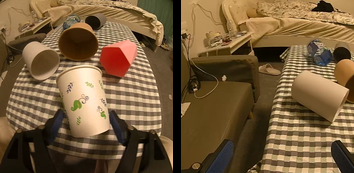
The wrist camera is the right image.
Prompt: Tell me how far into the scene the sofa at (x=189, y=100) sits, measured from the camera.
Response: The depth is 26.5 inches.

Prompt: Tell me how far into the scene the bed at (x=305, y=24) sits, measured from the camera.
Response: The depth is 44.3 inches.

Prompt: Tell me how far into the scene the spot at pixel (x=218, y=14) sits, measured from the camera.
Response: The depth is 45.1 inches.

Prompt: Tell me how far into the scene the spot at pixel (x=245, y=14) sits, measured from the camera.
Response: The depth is 58.1 inches.

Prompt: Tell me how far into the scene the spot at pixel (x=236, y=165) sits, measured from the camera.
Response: The depth is 23.0 inches.

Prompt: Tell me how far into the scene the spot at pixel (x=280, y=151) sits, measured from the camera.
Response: The depth is 6.8 inches.

